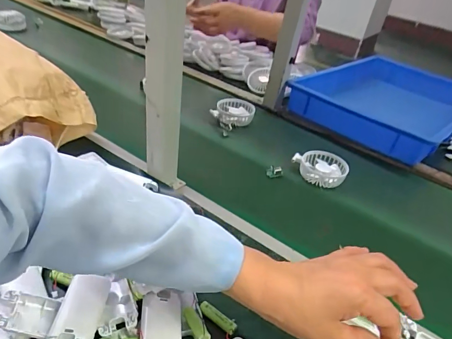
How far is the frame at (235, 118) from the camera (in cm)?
84.1
